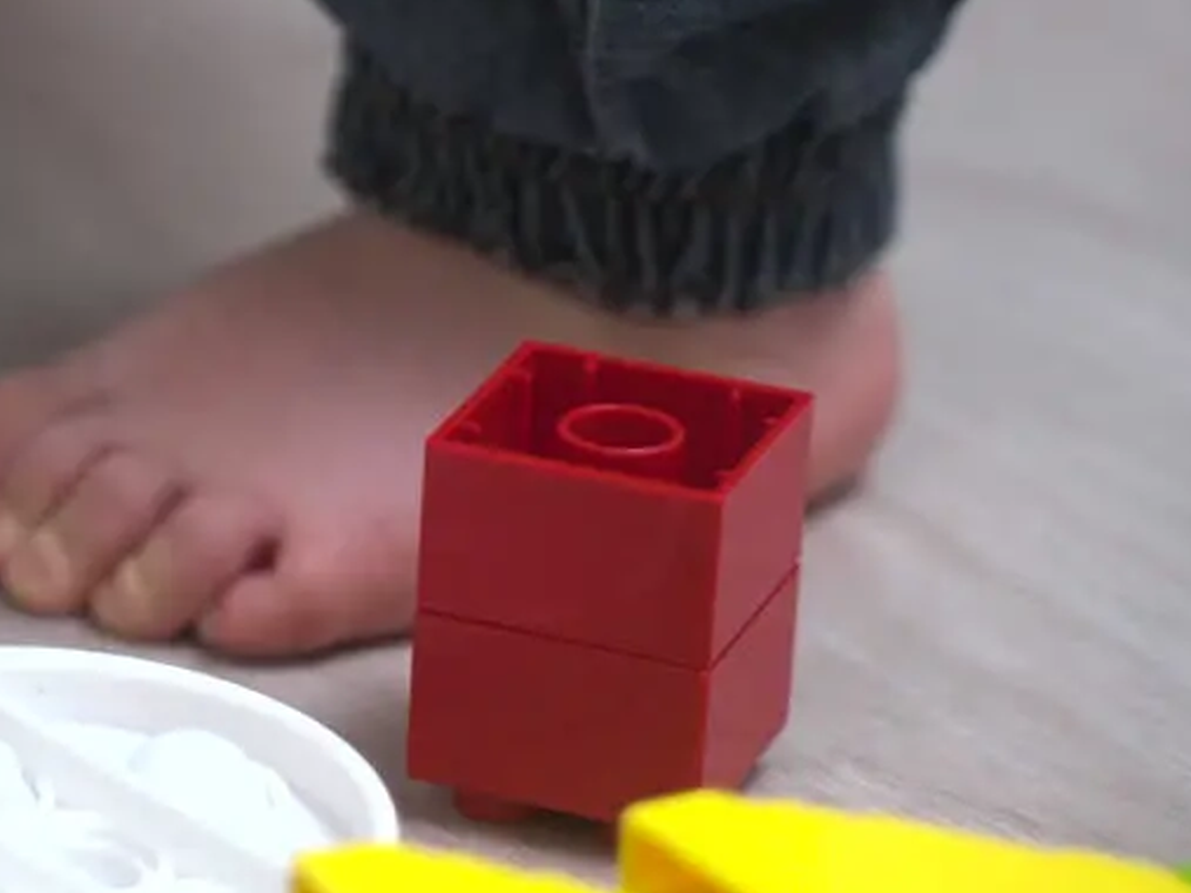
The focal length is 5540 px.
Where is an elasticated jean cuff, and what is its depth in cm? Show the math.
Location: (623, 207)
Opposite edges: (330, 160), (889, 238)
Span in the image = sqrt((889 - 330)**2 + (238 - 160)**2) = 564 px
Physical span ~ 6.2 cm
Distance = focal length * physical span / span in the image = 5540 * 6.2 / 564 = 60.9 cm
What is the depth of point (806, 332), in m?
0.615
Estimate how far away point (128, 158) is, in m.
0.718
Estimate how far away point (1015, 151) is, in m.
0.719
